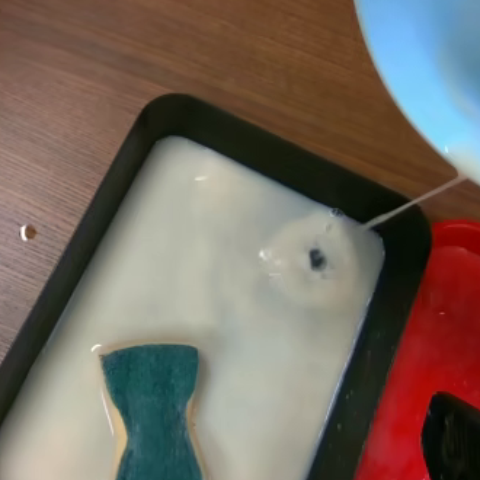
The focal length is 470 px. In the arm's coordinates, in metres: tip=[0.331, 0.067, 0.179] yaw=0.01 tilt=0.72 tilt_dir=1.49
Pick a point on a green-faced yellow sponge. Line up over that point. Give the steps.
Green-faced yellow sponge: at (150, 370)
Spot straight below the gripper: (161, 395)
Offset right in the picture ≈ -0.006 m
Offset up in the picture ≈ 0.013 m
Picture right, in the arm's axes = (cos(yaw), sin(yaw)) = (cos(0.01), sin(0.01)) = (1.000, 0.010)
Picture up, in the arm's axes = (-sin(yaw), cos(yaw)) = (-0.010, 1.000)
Move = offset right × picture right + offset up × picture up = -0.006 × (1.000, 0.010) + 0.013 × (-0.010, 1.000) = (-0.006, 0.013) m
Target = tip + move = (0.331, 0.067) + (-0.006, 0.013) = (0.325, 0.080) m
Distance to move = √((-0.006)² + 0.013²) = 0.014 m
Lined up to begin with (within 0.02 m)? 0.014 < 0.02, so yes
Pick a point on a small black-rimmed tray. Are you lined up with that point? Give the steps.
Small black-rimmed tray: at (179, 115)
Spot straight below the gripper: (161, 395)
Offset right in the picture ≈ 0.008 m
Offset up in the picture ≈ 0.167 m
Picture right, in the arm's axes = (cos(yaw), sin(yaw)) = (cos(0.01), sin(0.01)) = (1.000, 0.010)
Picture up, in the arm's axes = (-sin(yaw), cos(yaw)) = (-0.010, 1.000)
Move = offset right × picture right + offset up × picture up = 0.008 × (1.000, 0.010) + 0.167 × (-0.010, 1.000) = (0.006, 0.167) m
Target = tip + move = (0.331, 0.067) + (0.006, 0.167) = (0.337, 0.234) m
Distance to move = √(0.006² + 0.167²) = 0.167 m
Lined up (within 0.02 m)? 0.167 ≥ 0.02, so no
